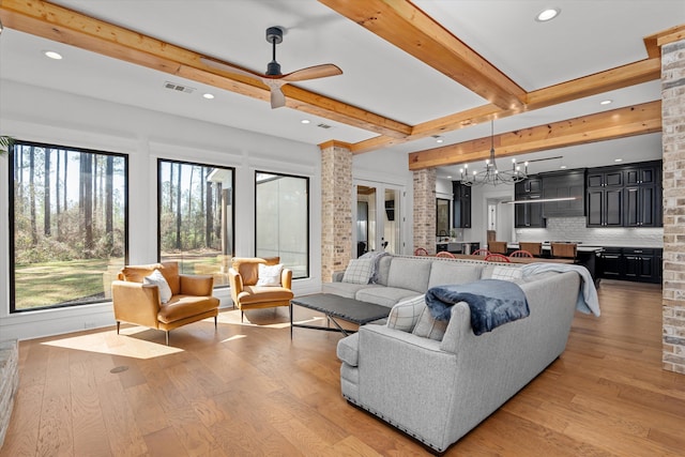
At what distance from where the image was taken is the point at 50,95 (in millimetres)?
4199

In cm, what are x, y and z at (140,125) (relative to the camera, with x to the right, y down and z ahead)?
(-287, -146, 485)

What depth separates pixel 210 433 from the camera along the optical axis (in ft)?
7.17

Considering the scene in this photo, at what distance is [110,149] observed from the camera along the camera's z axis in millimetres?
4633

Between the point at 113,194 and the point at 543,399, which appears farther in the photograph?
the point at 113,194

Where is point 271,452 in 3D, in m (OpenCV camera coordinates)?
(-0.42, 1.32, 2.01)

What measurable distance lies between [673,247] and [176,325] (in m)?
4.96

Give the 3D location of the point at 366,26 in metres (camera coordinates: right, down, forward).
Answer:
(0.18, -1.52, 2.56)

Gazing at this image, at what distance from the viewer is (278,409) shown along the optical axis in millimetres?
2469

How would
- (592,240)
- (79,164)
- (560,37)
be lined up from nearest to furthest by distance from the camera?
(560,37), (79,164), (592,240)

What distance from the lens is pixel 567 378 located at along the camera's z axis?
2.96m

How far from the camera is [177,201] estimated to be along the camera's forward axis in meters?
5.32

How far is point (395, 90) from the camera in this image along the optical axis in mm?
4285

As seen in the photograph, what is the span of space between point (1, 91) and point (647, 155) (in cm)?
1094

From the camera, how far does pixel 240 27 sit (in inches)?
116

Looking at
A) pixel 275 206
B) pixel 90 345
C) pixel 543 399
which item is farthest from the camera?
pixel 275 206

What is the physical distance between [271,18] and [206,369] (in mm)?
3137

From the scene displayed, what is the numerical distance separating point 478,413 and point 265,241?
4842 millimetres

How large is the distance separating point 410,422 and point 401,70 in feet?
11.1

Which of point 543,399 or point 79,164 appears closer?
point 543,399

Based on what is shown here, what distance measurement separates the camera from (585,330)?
4.32m

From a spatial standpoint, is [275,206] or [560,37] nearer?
[560,37]

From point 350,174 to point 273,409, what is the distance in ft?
16.8
